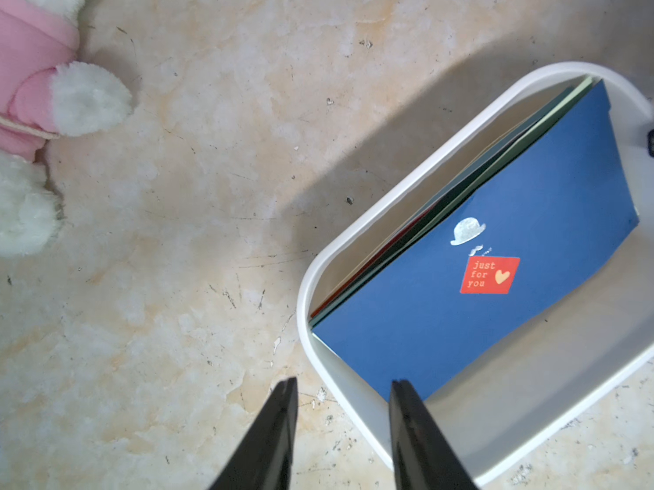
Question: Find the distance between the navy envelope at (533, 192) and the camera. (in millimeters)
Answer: 187 millimeters

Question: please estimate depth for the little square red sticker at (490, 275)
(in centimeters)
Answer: 20.2 centimeters

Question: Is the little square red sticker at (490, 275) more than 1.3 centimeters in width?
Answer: yep

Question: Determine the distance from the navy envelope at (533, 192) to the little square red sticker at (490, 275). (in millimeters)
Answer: 58 millimeters

